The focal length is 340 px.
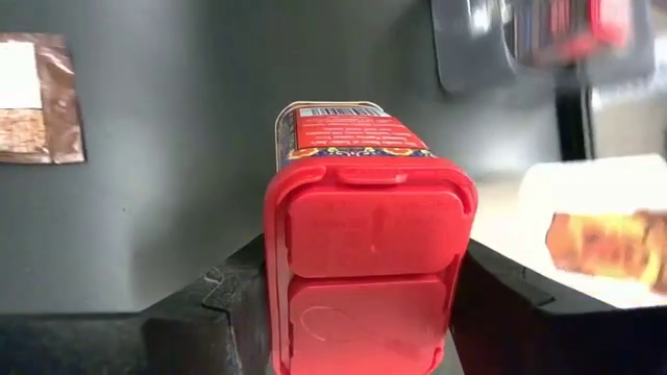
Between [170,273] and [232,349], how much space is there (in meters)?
0.194

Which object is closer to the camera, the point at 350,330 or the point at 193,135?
the point at 350,330

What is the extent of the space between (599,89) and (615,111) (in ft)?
0.465

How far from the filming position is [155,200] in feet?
0.752

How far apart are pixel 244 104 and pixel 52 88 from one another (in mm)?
117

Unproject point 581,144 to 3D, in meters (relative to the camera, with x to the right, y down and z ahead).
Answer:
(0.282, -0.047, 0.379)

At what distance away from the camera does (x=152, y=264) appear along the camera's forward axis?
8.90 inches

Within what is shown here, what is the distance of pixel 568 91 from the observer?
13.41 inches

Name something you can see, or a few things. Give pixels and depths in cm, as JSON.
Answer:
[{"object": "red lid", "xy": [365, 224], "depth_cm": 7.1}]

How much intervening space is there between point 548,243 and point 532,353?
1.147 feet

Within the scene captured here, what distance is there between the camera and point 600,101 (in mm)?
395

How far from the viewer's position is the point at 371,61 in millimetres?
299

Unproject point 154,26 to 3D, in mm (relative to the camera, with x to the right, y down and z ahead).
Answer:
(-124, -112, 236)

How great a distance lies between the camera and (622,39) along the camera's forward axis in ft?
0.983

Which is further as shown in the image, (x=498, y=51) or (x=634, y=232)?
(x=634, y=232)

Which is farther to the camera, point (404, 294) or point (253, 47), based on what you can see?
point (253, 47)

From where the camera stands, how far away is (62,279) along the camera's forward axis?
20.8 cm

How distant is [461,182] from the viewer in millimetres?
72
